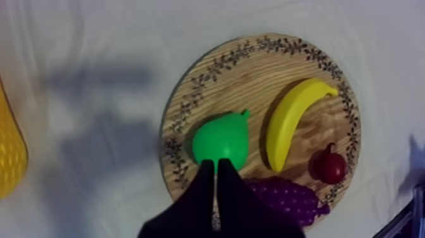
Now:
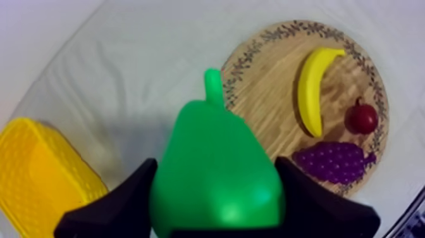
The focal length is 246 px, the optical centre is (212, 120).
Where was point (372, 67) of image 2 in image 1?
[357, 118]
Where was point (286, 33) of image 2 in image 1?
[285, 49]
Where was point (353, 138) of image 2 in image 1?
[310, 183]
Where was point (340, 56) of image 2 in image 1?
[330, 95]
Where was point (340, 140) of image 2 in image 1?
[296, 180]
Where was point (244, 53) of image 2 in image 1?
[231, 51]
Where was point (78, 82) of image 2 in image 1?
[36, 18]
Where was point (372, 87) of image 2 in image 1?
[349, 137]
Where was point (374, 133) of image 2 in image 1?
[335, 184]
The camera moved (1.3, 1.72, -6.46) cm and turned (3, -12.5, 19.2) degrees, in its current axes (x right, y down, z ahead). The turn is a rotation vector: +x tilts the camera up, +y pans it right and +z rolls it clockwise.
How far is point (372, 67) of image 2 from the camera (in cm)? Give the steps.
Same point in image 1: (357, 118)
Lens distortion: too large to triangulate
Depth: about 37.9 cm
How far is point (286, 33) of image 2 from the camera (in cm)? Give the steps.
Same point in image 1: (285, 49)
Lens distortion: too large to triangulate
Depth: about 38.5 cm
